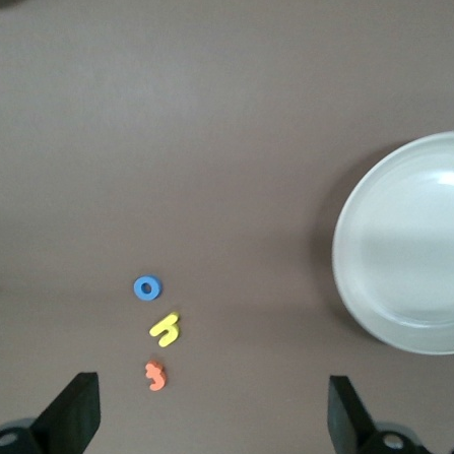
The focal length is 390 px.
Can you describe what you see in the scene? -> I see a plain grey-brown surface with a round, pale dish partly cut off at the right edge. To the left of it, three small foam-like pieces in blue, yellow and orange are lined up in a rough column. The two dark fingers of my gripper show at the bottom of the view.
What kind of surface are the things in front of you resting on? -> A plain, smooth grey-brown surface
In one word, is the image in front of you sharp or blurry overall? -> Sharp
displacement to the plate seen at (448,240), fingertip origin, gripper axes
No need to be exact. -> Right 0.20m, up 0.04m, forward 0.20m.
